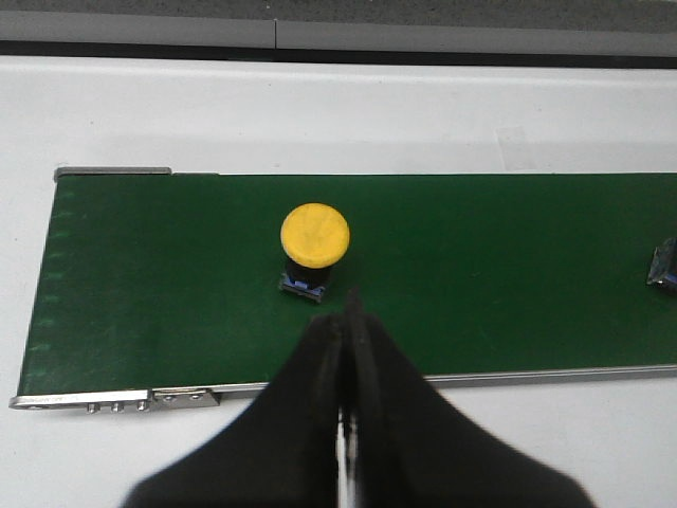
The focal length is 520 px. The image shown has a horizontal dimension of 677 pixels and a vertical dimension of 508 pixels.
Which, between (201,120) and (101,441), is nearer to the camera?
(101,441)

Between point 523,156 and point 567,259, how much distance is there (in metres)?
0.15

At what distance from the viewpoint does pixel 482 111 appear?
0.51m

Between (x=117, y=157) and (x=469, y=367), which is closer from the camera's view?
(x=469, y=367)

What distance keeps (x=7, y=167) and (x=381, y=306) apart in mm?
329

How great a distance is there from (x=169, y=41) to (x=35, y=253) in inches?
8.86

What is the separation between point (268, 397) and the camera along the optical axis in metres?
0.08

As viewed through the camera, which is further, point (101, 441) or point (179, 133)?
point (179, 133)

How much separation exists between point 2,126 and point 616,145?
560 millimetres

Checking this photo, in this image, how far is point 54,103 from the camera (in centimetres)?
46.1

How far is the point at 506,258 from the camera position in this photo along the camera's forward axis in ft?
1.22

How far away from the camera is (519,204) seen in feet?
1.28

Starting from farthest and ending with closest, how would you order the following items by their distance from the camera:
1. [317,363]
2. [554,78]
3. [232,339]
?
[554,78] > [232,339] > [317,363]

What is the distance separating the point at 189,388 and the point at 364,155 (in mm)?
256

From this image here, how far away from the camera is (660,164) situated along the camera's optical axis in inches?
19.88

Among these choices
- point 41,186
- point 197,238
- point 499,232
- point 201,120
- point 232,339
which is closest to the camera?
point 232,339

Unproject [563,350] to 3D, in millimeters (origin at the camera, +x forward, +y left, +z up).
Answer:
(347, -148, -80)

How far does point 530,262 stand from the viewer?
1.222ft

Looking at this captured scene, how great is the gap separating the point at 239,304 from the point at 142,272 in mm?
68

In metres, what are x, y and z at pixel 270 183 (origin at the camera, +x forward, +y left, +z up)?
(0.378, 0.050, 0.034)

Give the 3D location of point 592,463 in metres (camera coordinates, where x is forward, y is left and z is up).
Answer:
(0.383, -0.186, -0.170)

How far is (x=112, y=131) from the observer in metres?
0.46

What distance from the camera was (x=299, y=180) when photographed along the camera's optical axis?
1.251ft
